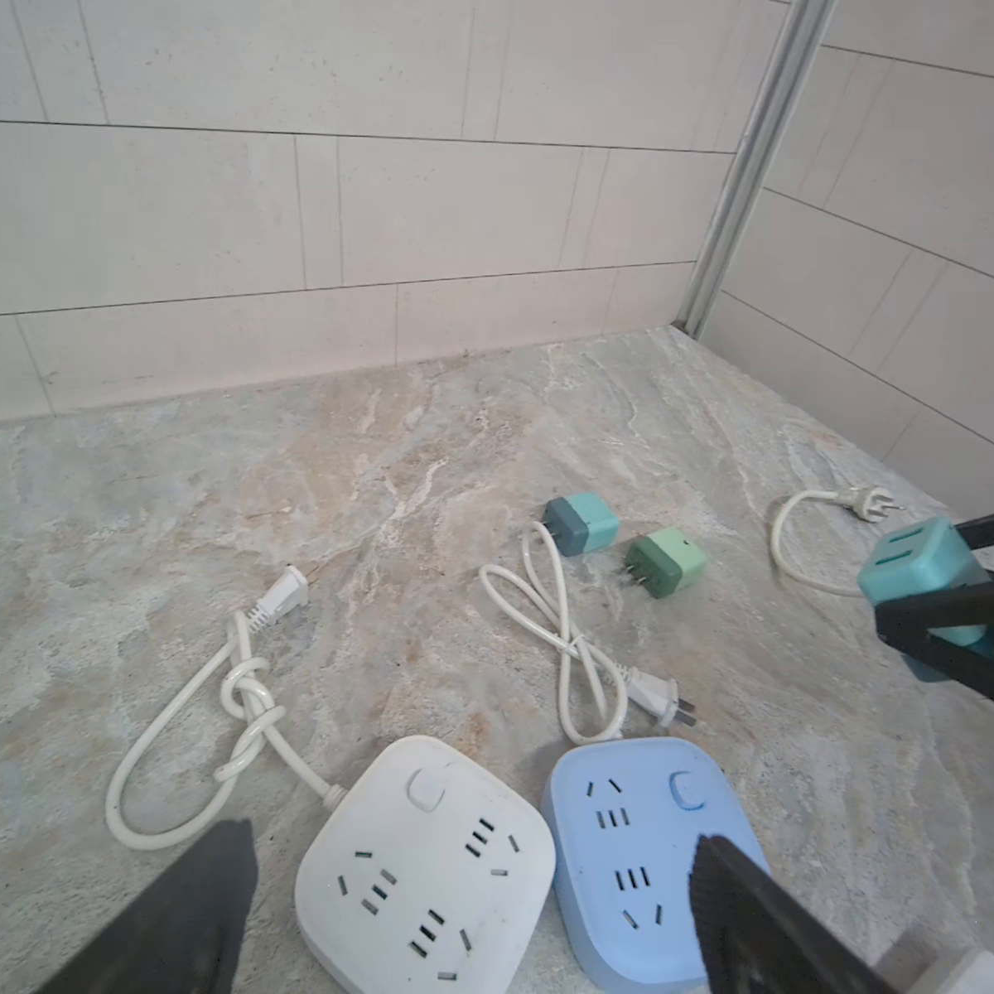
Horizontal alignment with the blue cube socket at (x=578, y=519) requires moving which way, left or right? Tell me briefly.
Pretty sure it's right.
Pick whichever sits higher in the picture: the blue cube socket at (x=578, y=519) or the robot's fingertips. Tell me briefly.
In the picture, the blue cube socket at (x=578, y=519) appears higher than the robot's fingertips.
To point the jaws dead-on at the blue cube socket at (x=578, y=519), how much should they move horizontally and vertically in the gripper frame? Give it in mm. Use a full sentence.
Move the gripper 87 mm to the right and 98 mm down.
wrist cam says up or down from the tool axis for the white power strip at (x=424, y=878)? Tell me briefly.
In the picture, down.
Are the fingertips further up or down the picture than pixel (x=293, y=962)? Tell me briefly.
In the picture, the fingertips appear further up.
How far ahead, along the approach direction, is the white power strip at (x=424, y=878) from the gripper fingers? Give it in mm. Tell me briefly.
The white power strip at (x=424, y=878) is 90 mm ahead.
